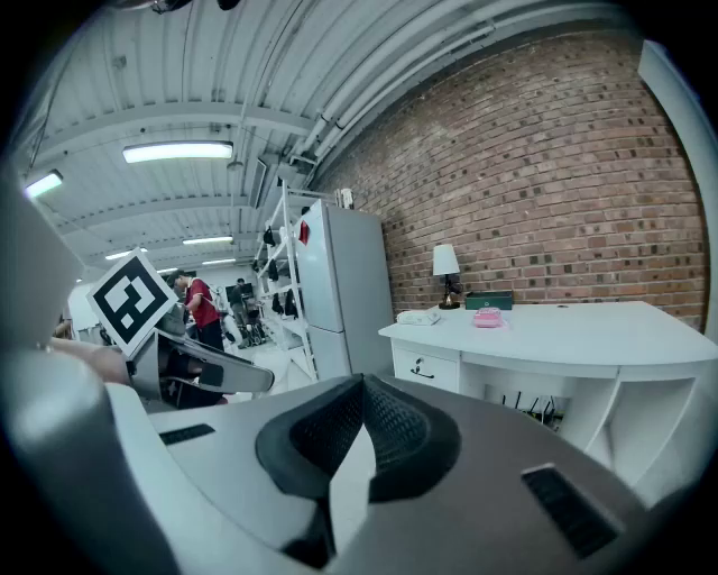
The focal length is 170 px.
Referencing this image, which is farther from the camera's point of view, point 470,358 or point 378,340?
point 378,340

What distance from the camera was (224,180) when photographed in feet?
6.911

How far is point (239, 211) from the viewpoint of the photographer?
323.2 cm

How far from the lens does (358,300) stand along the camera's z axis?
118.4cm

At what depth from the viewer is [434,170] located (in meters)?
1.020

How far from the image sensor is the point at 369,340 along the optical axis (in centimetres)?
123.6

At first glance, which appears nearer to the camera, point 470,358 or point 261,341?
point 470,358

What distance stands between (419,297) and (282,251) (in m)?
1.425

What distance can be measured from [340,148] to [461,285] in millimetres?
2108

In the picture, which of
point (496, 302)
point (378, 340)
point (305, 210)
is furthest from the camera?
point (378, 340)

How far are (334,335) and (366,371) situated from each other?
15.30 inches

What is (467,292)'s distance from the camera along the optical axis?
994mm

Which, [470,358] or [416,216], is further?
[416,216]

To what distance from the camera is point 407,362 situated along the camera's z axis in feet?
2.407

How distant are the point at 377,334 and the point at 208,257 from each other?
5.528 meters

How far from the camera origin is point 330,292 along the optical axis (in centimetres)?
105.8

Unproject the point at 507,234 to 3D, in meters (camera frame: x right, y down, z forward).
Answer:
(0.827, -0.299, 0.763)

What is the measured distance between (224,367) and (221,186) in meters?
3.665

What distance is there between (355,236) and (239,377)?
3.790 ft

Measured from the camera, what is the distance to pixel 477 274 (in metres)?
0.933

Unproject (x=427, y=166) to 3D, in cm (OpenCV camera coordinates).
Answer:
(48.9, -88.6, 105.0)

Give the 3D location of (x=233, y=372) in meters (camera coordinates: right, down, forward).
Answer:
(-0.121, 0.081, 0.128)

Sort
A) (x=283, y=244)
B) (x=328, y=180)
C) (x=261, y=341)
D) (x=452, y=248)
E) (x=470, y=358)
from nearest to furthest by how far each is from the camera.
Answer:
(x=470, y=358), (x=452, y=248), (x=283, y=244), (x=328, y=180), (x=261, y=341)
